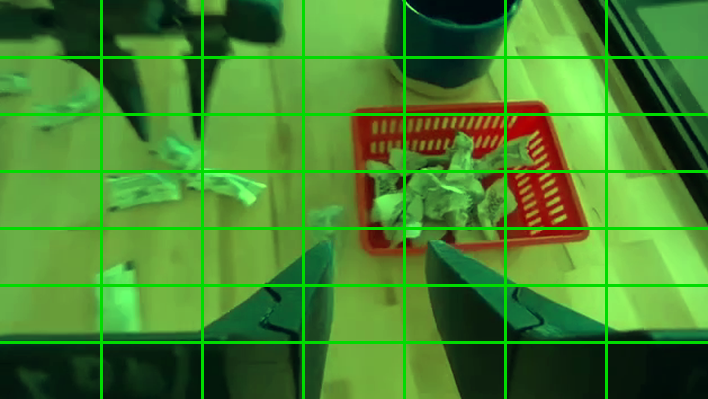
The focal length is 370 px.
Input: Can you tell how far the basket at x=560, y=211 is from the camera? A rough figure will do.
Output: The depth is 26 centimetres.
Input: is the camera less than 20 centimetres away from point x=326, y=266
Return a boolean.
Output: true
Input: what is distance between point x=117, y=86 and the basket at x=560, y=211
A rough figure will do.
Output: Around 33 centimetres.
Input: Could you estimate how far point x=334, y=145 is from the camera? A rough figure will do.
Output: Looks like 33 centimetres.
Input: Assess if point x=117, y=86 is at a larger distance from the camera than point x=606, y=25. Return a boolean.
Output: false
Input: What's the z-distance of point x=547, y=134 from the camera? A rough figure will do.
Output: The camera is 28 centimetres from point x=547, y=134.
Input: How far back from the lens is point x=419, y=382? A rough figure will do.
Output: Looks like 25 centimetres.
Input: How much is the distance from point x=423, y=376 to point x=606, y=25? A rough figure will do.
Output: They're about 40 centimetres apart.
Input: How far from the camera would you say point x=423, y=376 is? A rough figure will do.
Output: Close to 26 centimetres.
